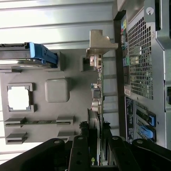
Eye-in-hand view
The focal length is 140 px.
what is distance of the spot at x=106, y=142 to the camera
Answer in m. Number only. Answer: 0.111
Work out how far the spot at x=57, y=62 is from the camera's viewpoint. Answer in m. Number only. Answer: 0.270
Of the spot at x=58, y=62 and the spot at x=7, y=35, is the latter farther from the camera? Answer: yes
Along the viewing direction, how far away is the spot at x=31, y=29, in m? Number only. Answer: 0.308
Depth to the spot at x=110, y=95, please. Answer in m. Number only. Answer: 0.321
